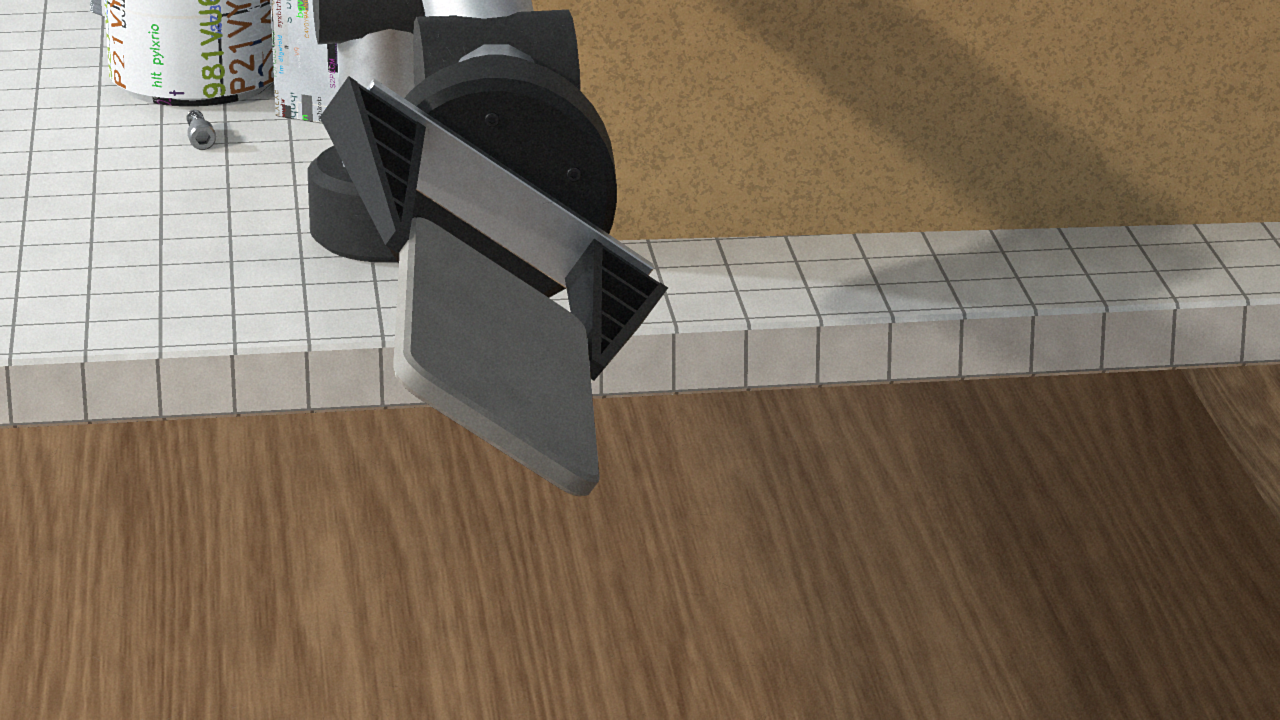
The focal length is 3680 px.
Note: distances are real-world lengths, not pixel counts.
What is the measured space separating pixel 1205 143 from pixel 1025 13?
0.331ft

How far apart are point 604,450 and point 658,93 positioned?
4.462 ft

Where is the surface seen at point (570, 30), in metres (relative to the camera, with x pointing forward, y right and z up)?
(1.380, -0.026, 0.124)

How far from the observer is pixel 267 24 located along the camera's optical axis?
174.5cm

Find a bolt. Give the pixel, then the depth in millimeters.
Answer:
(200,131), 1684 millimeters

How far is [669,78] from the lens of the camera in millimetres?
1556

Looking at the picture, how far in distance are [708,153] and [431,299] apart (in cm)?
48.5

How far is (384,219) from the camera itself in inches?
45.35

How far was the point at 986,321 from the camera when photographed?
4.945 feet

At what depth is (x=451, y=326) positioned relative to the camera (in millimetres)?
1089

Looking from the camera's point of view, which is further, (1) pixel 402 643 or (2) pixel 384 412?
(2) pixel 384 412

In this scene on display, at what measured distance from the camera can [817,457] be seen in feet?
9.486

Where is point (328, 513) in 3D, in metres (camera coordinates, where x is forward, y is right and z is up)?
(2.801, -0.237, -0.117)

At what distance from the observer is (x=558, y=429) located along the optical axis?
3.512 feet

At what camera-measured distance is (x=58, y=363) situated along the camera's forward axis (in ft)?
4.812

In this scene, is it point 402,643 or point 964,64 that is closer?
point 964,64

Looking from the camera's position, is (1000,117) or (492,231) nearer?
(492,231)

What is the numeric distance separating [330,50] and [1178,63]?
1.304ft
